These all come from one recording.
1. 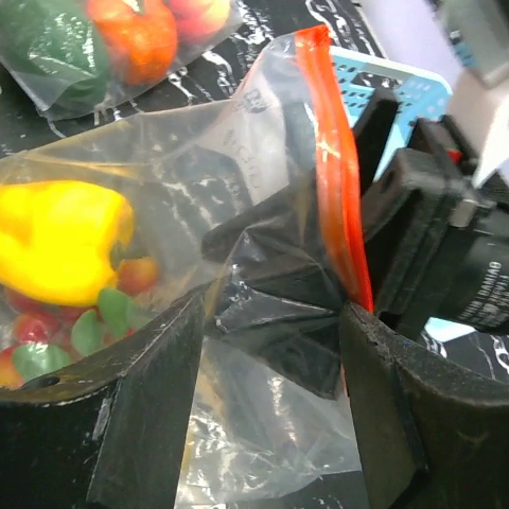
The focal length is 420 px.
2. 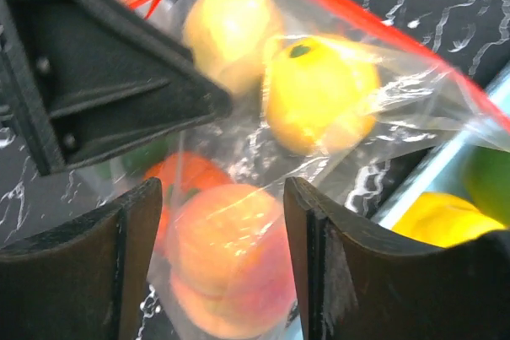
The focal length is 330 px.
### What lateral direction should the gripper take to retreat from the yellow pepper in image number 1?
right

